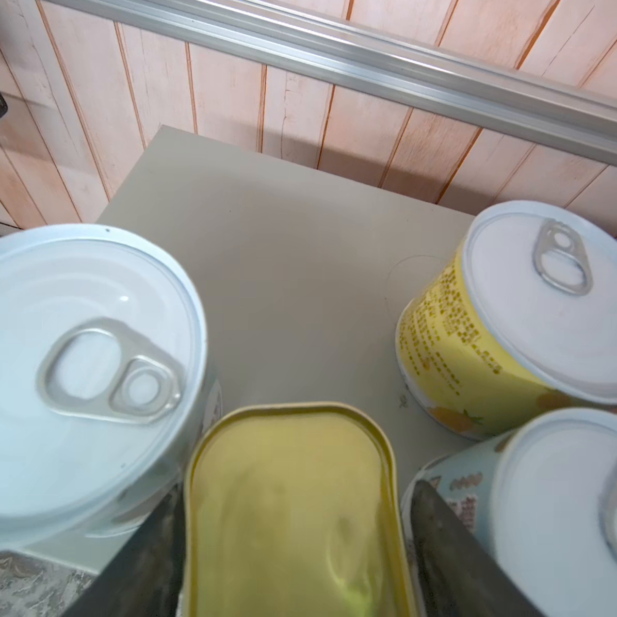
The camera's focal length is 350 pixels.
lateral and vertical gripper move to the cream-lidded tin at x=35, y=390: left: 6.0 centimeters, up: 3.5 centimeters
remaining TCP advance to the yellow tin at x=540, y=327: 3.4 centimeters
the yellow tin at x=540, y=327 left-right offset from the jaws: right: 8.0 centimeters
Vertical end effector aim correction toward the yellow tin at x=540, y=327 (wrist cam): up
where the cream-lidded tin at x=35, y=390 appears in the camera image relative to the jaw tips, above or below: above
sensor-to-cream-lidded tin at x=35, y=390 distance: 8.0 centimeters
